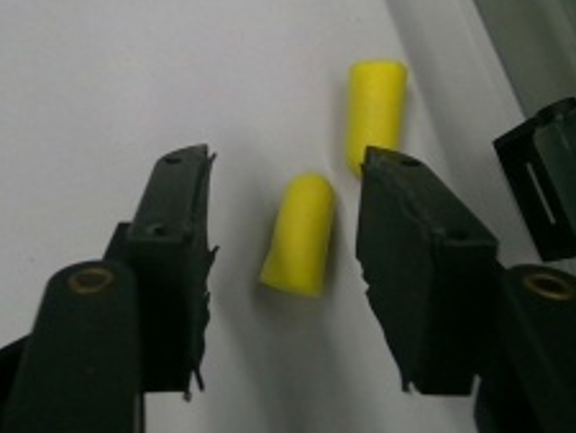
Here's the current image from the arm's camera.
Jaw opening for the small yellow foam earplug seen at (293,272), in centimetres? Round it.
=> Around 1 centimetre across.
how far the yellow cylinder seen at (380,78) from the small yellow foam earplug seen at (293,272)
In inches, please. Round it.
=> Around 2 inches, point to point.
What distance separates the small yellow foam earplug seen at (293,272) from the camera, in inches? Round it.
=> Close to 4 inches.
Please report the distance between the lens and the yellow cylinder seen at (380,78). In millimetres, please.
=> About 117 millimetres.
